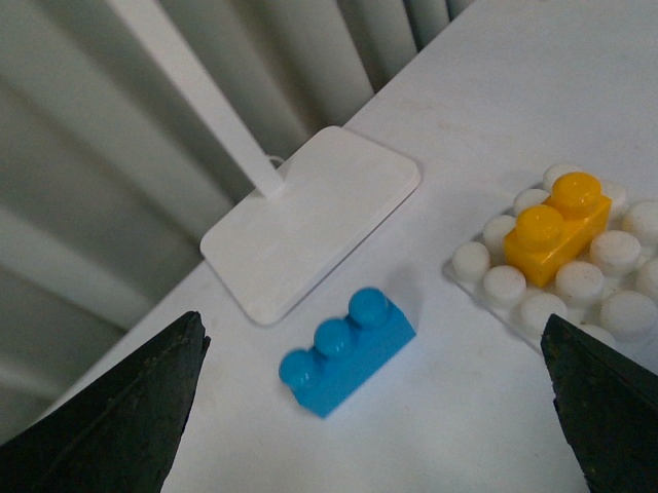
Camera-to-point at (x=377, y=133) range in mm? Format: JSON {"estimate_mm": 480}
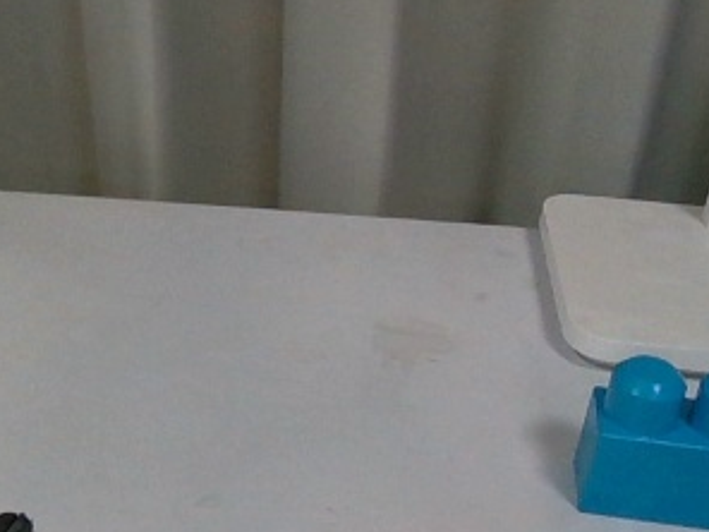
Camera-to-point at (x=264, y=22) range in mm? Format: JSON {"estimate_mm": 618}
